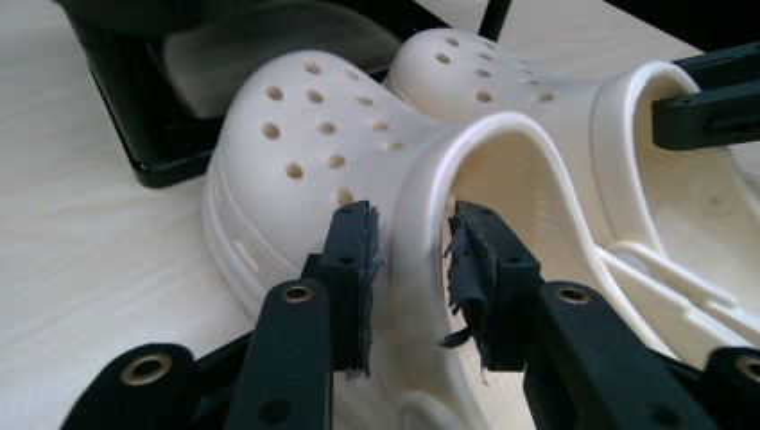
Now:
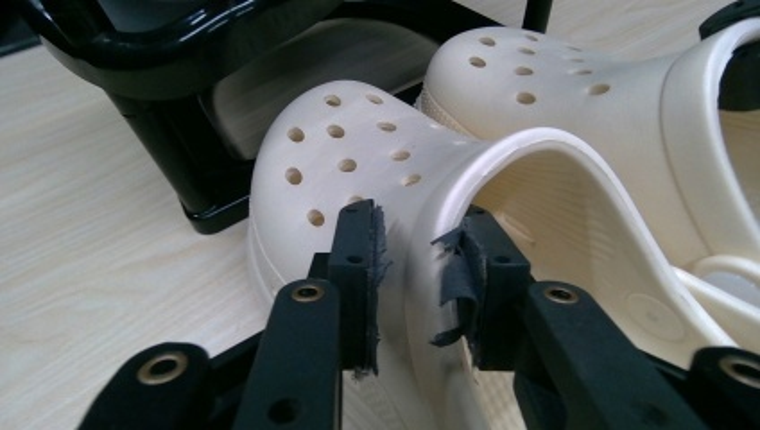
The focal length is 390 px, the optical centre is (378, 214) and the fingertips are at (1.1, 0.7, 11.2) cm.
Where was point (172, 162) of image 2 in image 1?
[129, 104]
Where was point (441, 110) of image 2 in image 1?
[405, 98]
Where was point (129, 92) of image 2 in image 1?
[98, 18]
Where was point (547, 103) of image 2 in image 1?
[501, 103]
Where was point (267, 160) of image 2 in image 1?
[242, 113]
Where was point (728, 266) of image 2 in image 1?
[628, 249]
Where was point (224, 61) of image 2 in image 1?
[204, 10]
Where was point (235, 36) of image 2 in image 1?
out of view
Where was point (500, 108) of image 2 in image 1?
[461, 102]
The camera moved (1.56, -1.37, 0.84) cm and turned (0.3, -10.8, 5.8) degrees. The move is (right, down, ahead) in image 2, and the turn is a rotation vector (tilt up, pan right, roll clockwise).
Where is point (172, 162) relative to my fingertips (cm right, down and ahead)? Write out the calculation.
Same point in image 1: (129, 104)
Lens distortion: small
Without the rotation = (129, 104) rotated by (-0.3, 10.8, -5.8) degrees = (214, 136)
Shift in x = 214 − 172 = 42 px
Pixels from centre = 214 − 378 = -164 px
Depth = (focal length × move right − pixels from centre × move ahead) ÷ shift = (390 × 1.56 − (-164) × 0.84) ÷ 42 = (608.4 − (-137.76)) ÷ 42 = 746.16 ÷ 42 = 17.8 cm
Right of the camera = (x − centre x) × depth ÷ focal length = (172 − 378) × 17.8 ÷ 390 = -9.4 cm
Down from the camera = (y − centre y) × depth ÷ focal length = (162 − 214) × 17.8 ÷ 390 = -2.4 cm
Offset = (right, down, depth) − fingertips = (-9.4, -2.4, 17.8) − (1.1, 0.7, 11.2) = (-10.5, -3.1, 6.6) cm
If I closed now, would that point be between the fingertips? no
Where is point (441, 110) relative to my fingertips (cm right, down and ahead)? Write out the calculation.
Same point in image 1: (405, 98)
Lens distortion: small
Without the rotation = (405, 98) rotated by (-0.3, 10.8, -5.8) degrees = (468, 91)
Shift in x = 468 − 441 = 27 px
Pixels from centre = 468 − 378 = 90 px
Depth = (focal length × move right − pixels from centre × move ahead) ÷ shift = (390 × 1.56 − 90 × 0.84) ÷ 27 = (608.4 − 75.6) ÷ 27 = 532.8 ÷ 27 = 19.7 cm
Right of the camera = (x − centre x) × depth ÷ focal length = (441 − 378) × 19.7 ÷ 390 = 3.2 cm
Down from the camera = (y − centre y) × depth ÷ focal length = (110 − 214) × 19.7 ÷ 390 = -5.3 cm
Offset = (right, down, depth) − fingertips = (3.2, -5.3, 19.7) − (1.1, 0.7, 11.2) = (2.1, -6.0, 8.5) cm
If I closed now, would that point be between the fingertips? no
